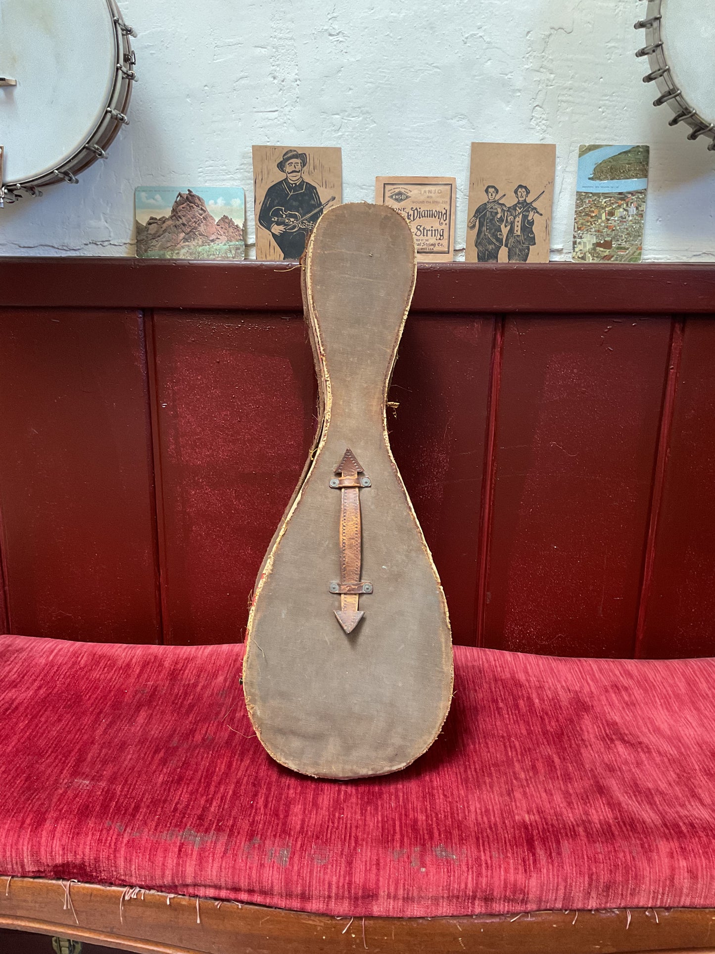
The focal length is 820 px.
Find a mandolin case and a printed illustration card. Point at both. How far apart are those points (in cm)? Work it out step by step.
Mandolin case: at (353, 537), depth ≈ 85.6 cm
Printed illustration card: at (510, 201), depth ≈ 104.0 cm
Difference in the image plane ≈ 45.5 cm
Depth difference = 104.0 - 85.6 = 18.4 cm
Total distance = √(difference in the image plane² + depth difference²) = √(45.5² + 18.4²) = 49.1 cm
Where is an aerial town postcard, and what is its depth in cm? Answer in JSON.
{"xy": [610, 203], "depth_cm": 104.0}
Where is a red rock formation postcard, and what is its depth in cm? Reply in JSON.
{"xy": [190, 222], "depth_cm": 104.5}
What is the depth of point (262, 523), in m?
1.110
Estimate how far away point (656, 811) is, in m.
0.804
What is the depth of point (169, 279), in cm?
102.9
